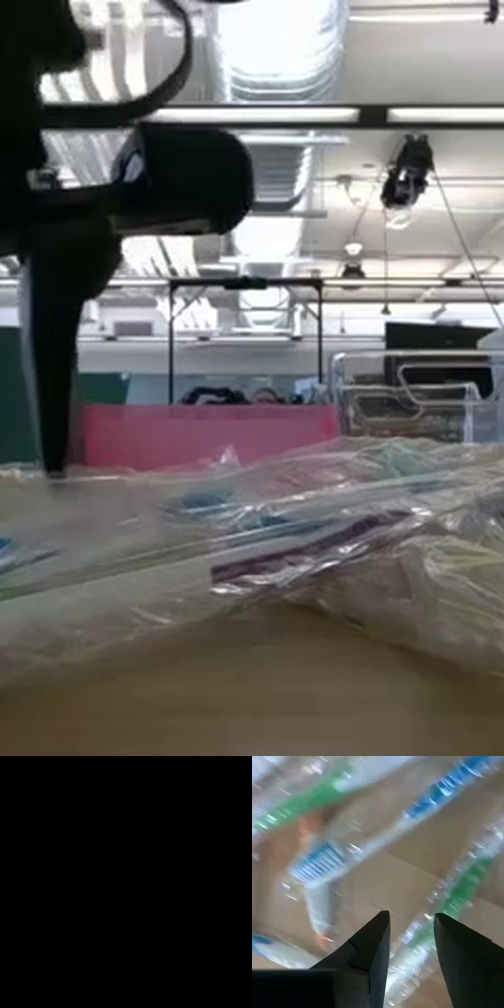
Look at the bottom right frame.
The green-handled toothbrush seen at <454, 896>: offset from the fingertips, in the hand frame? Answer in a sentence. -> Move 2.1 centimetres right, 0.8 centimetres up and 1.0 centimetres forward.
